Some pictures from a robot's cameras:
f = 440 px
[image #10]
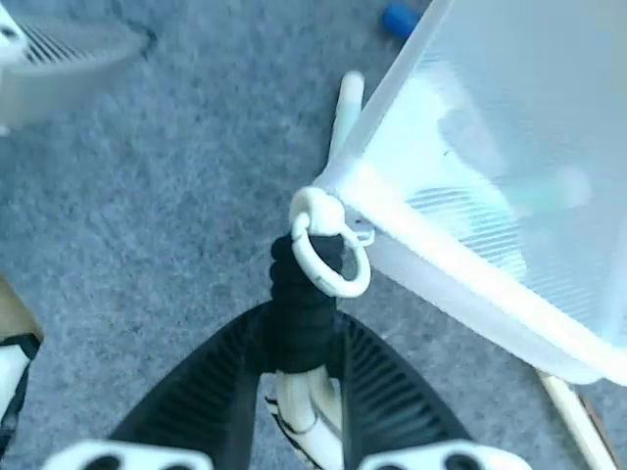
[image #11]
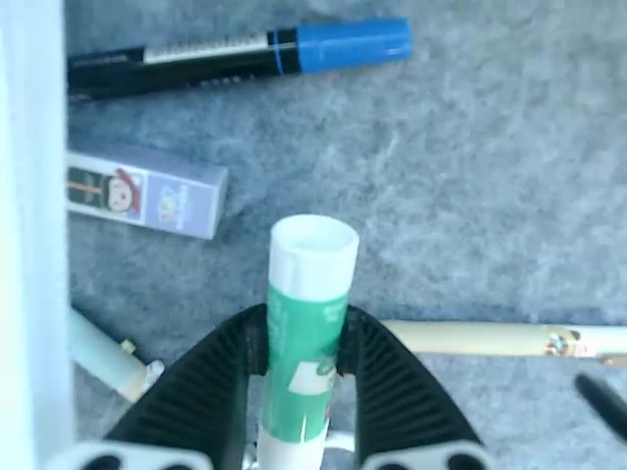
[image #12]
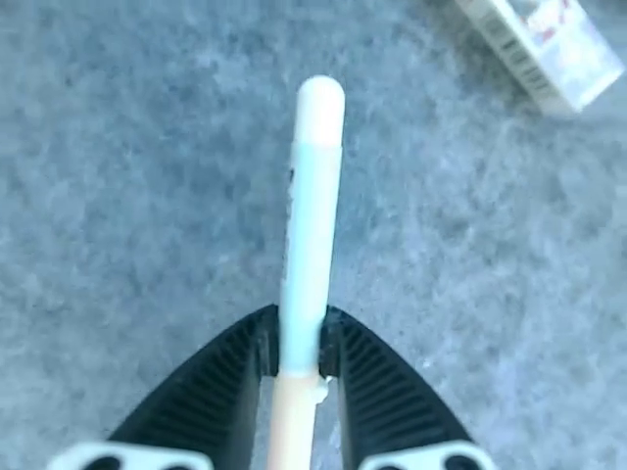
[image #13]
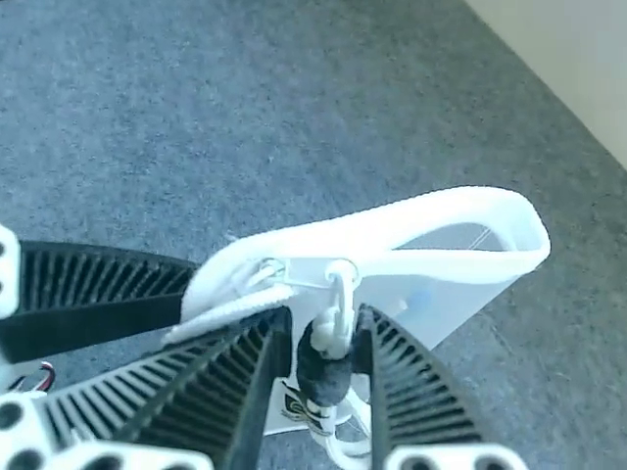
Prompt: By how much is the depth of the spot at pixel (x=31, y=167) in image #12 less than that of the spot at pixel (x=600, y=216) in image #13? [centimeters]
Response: 31.5cm.

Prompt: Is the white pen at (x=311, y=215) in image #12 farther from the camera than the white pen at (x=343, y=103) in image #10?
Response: No.

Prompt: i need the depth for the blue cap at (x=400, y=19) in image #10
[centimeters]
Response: 22.6cm.

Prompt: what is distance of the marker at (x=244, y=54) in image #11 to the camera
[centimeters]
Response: 10.1cm.

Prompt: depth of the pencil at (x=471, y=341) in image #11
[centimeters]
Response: 14.6cm.

